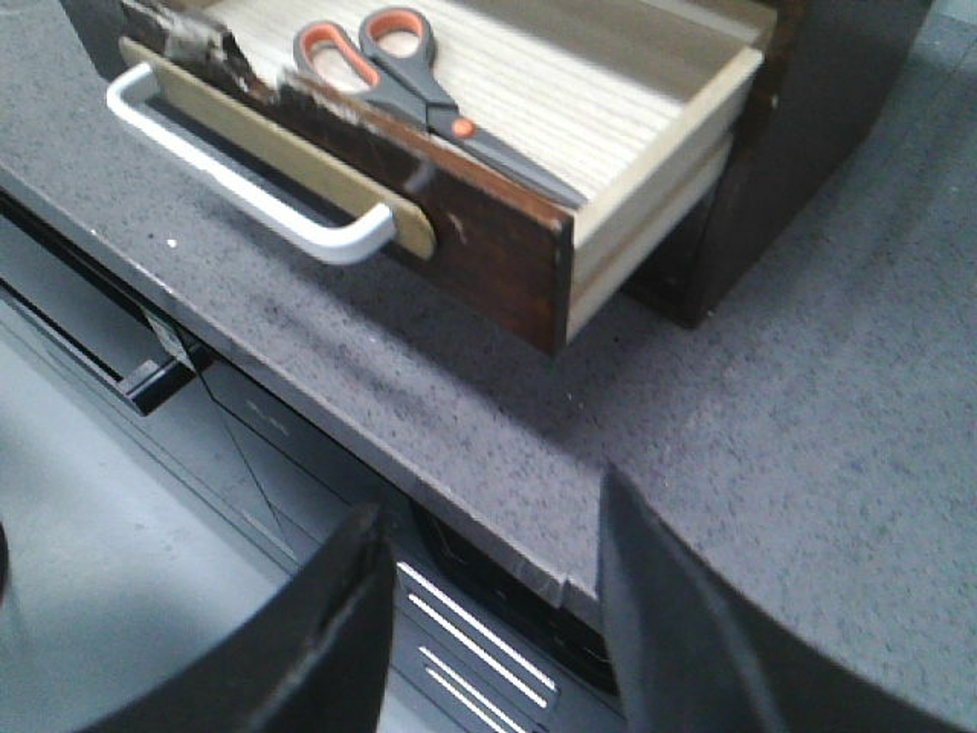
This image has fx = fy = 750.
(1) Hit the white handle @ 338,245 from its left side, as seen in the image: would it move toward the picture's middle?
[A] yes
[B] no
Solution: A
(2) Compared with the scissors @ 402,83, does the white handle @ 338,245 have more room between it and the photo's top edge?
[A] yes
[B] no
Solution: A
